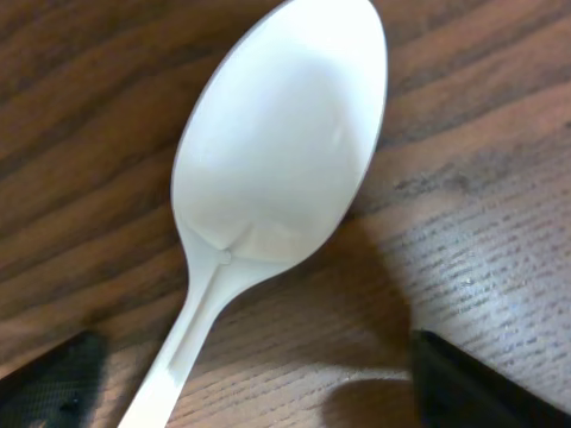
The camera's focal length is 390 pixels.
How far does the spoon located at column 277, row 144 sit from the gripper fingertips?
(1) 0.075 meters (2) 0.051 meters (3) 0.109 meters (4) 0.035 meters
2
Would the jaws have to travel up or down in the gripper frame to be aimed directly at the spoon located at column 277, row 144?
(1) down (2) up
2
